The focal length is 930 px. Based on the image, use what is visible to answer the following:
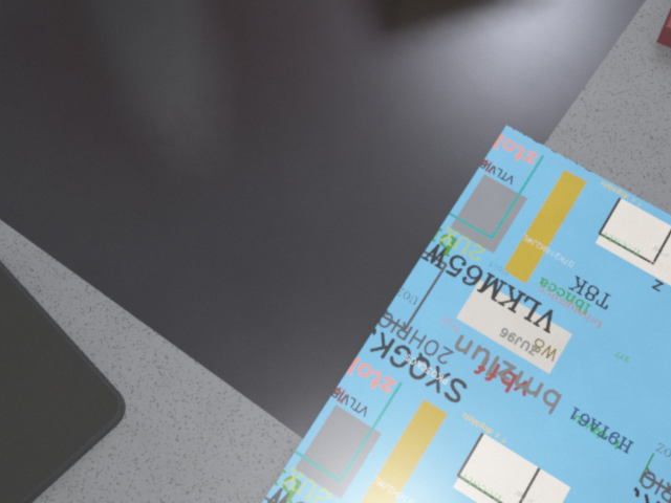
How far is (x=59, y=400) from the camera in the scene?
435 mm

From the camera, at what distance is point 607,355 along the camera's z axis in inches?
16.89

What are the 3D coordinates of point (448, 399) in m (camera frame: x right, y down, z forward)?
(0.051, 0.068, 0.423)

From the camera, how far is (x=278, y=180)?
48.1 cm

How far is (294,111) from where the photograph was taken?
0.49 metres

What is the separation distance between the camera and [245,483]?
42.9 centimetres

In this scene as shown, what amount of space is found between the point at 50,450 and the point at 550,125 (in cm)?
29.9

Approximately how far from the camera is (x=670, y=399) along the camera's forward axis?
42.2cm

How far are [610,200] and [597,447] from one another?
0.399 feet

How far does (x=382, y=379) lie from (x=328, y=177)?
0.377 feet

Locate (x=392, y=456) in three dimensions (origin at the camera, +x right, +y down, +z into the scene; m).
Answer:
(0.026, 0.092, 0.414)

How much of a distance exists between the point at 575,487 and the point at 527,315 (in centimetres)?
8.0

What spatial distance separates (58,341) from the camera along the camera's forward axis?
445mm

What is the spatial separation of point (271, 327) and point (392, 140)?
0.389ft

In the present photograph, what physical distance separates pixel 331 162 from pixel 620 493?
8.39 inches

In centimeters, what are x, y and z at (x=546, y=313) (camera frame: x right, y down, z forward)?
(10.0, 2.9, 43.6)

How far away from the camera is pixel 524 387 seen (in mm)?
424

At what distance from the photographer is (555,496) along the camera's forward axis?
1.338 ft
